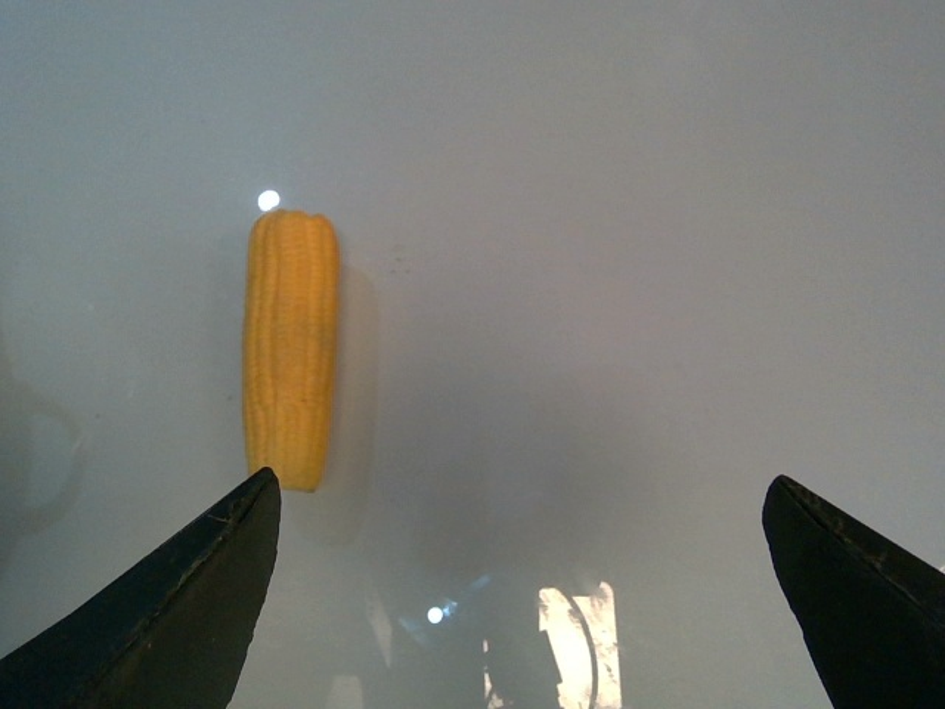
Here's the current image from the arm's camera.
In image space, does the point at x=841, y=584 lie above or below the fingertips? below
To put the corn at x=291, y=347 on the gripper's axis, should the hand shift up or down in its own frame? down
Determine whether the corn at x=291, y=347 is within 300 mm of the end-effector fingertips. yep
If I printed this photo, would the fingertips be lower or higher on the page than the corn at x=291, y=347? lower
